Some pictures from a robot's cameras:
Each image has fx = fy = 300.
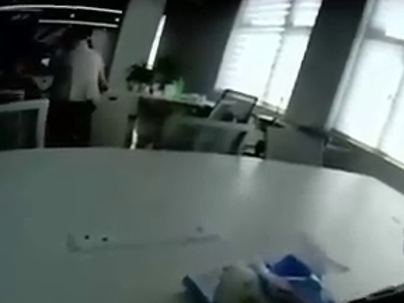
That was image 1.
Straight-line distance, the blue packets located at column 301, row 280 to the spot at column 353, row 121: 2.68 m.
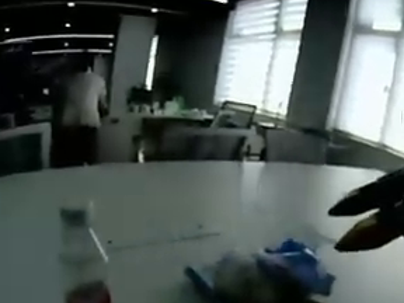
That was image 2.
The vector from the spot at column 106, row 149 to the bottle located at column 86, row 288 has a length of 2.71 m.
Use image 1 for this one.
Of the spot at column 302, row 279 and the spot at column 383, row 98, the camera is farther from the spot at column 383, row 98.
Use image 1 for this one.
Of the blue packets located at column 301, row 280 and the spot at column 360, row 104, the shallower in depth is the blue packets located at column 301, row 280.
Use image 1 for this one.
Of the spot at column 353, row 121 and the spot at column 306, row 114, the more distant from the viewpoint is the spot at column 306, row 114.
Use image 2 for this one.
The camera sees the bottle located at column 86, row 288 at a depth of 0.25 m.
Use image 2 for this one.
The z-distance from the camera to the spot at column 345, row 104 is 2.73 m.
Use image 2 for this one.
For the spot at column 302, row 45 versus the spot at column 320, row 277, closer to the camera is the spot at column 320, row 277.
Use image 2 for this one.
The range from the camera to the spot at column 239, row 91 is 4.50 m.
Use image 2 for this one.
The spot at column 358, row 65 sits 2.58 m from the camera.
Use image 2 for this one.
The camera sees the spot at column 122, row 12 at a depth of 4.93 m.
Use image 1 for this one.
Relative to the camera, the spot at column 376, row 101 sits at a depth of 2.39 m.
